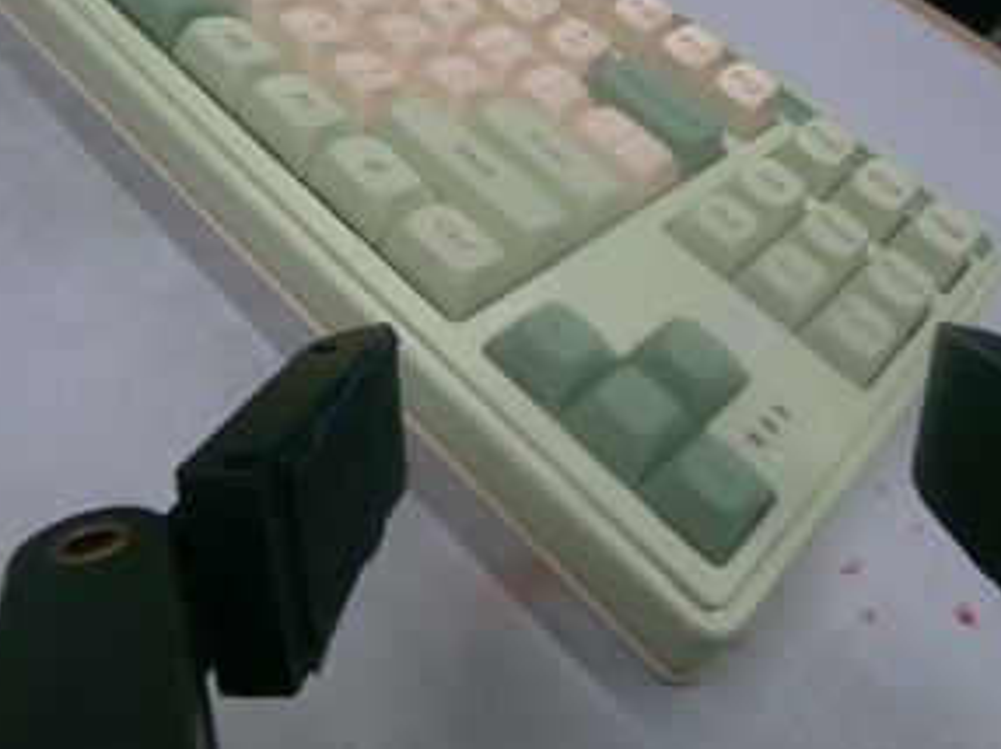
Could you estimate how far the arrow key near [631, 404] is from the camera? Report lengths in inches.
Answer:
5.3 in
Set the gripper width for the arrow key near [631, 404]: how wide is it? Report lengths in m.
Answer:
0.016 m
